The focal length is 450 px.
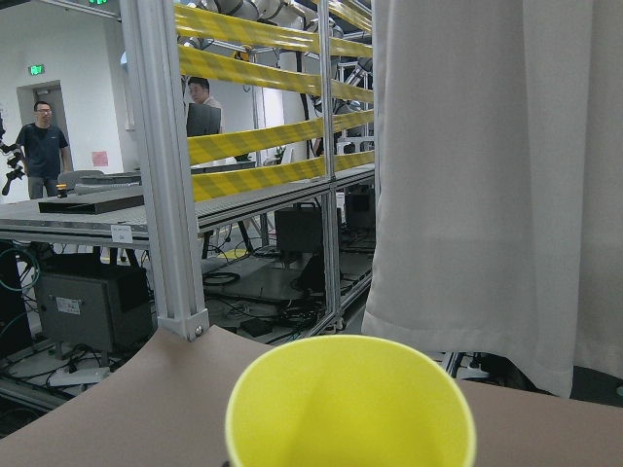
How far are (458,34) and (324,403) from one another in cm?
84.6

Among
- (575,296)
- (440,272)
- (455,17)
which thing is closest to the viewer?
(575,296)

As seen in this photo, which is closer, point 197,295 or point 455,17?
point 197,295

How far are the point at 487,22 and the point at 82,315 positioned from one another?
1.803 metres

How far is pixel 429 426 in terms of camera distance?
14.1 cm

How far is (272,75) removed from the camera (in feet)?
5.939

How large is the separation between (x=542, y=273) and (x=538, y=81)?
315mm

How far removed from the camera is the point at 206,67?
144.5cm

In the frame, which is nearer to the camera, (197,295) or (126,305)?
(197,295)

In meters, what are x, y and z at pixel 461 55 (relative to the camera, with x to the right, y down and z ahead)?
(0.281, -0.336, 0.844)

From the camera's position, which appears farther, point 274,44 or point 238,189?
point 274,44

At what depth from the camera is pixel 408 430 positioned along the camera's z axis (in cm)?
15.0

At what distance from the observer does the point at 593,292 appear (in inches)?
32.44

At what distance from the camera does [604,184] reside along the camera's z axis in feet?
2.567

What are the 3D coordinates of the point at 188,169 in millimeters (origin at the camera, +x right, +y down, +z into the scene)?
(-106, -56, 387)

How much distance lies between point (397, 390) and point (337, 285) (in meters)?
2.311

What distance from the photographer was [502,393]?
0.316 m

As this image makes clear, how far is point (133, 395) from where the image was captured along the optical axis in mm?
337

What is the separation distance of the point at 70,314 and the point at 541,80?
1917mm

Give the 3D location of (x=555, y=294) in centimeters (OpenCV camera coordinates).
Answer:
(41.0, 9.9, 75.8)

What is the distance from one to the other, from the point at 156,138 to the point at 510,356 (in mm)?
808

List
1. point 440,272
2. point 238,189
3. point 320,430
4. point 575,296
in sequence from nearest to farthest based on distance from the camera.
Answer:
1. point 320,430
2. point 575,296
3. point 440,272
4. point 238,189

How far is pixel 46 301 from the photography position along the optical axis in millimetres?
1957
